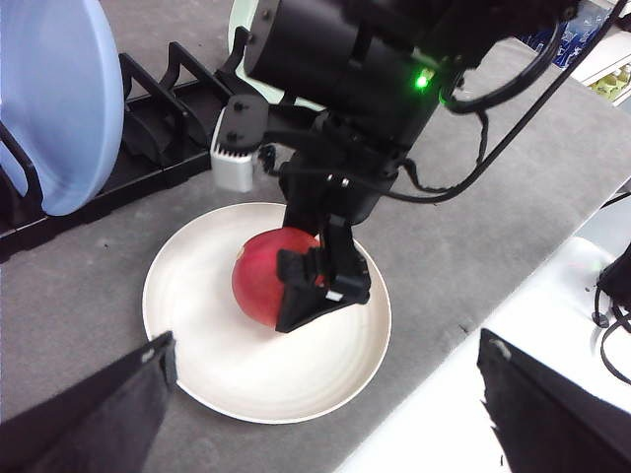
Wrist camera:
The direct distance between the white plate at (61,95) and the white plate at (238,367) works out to 10.2 inches.
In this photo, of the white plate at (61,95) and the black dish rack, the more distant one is the black dish rack.
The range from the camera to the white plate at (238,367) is 13.6 inches.
